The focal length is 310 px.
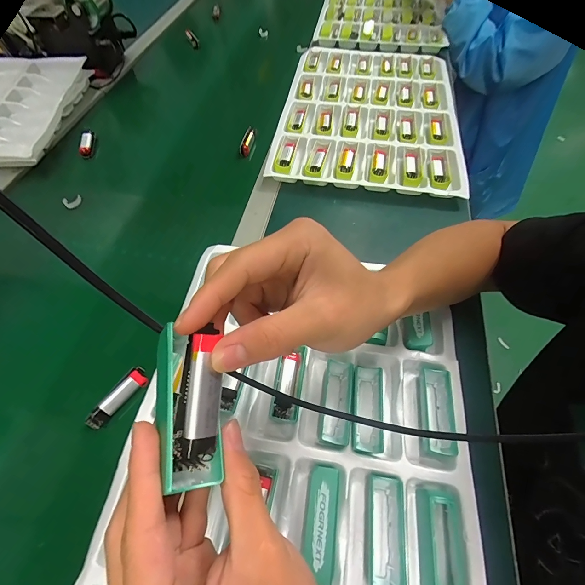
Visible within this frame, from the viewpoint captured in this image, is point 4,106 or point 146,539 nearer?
point 146,539

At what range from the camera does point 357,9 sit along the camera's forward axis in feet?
2.479

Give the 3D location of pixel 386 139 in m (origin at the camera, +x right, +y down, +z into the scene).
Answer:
(0.160, -0.260, 0.531)

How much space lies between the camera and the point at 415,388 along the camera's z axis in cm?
33.4

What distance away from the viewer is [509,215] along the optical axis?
127.6cm

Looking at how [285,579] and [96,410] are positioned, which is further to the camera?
[96,410]

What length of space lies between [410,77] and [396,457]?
0.673 meters

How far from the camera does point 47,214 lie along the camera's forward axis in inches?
18.88

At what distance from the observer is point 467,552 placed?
0.831 feet

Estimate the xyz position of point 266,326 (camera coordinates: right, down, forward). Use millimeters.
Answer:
(-13, 16, 151)

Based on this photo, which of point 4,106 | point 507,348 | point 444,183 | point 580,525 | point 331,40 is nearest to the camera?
point 580,525

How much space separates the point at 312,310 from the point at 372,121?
54.5cm

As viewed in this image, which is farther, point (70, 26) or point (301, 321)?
point (70, 26)

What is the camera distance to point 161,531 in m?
0.124

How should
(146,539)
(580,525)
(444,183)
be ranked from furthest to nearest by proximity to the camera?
1. (444,183)
2. (580,525)
3. (146,539)

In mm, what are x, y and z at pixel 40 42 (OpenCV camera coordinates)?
(-511, -508, 636)

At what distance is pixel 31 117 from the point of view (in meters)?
0.555

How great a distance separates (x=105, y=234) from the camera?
46.3cm

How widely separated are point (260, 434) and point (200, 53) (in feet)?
4.410

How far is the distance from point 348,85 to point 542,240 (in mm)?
505

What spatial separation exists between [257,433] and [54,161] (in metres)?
0.602

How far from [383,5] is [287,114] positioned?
0.465 metres

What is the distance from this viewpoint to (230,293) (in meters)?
0.154
